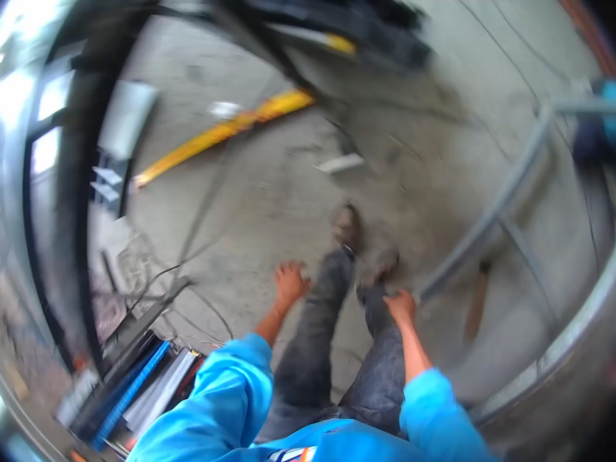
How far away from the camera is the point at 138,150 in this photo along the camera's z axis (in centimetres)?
92.8

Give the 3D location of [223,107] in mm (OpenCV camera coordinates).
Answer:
(-336, -500, 812)

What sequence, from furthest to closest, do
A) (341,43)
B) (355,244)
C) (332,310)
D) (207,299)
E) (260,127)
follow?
1. (207,299)
2. (355,244)
3. (260,127)
4. (332,310)
5. (341,43)

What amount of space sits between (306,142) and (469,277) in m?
0.911

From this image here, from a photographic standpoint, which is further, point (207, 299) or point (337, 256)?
point (207, 299)

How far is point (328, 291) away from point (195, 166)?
0.782 meters

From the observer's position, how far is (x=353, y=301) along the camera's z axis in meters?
1.092

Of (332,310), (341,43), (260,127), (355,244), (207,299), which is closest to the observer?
(341,43)

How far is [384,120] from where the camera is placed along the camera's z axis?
29.78 inches

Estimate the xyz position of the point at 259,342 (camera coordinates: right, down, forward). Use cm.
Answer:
(-8.9, 20.9, 40.2)

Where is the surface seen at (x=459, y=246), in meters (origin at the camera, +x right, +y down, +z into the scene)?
(0.610, 0.065, 0.809)

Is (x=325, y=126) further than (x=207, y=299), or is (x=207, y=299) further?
(x=207, y=299)

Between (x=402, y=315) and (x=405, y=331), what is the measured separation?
0.039m

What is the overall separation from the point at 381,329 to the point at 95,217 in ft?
5.444

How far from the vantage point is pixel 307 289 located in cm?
62.7

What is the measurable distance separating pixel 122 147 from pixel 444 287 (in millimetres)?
1708

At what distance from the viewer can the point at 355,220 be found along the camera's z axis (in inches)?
36.31

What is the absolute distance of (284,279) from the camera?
0.588 metres

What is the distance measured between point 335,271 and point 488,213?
2.145ft

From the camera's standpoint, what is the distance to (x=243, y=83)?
0.800m

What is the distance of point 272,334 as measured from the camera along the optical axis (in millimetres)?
449

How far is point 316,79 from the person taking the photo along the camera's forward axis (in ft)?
2.378

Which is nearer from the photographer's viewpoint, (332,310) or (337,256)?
(332,310)
